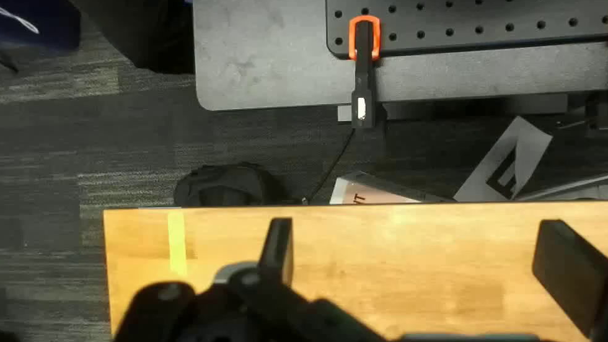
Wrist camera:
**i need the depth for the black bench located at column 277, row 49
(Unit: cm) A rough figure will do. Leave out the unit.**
48

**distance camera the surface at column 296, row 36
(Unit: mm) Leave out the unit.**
479

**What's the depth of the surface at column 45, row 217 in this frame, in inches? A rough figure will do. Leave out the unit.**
68

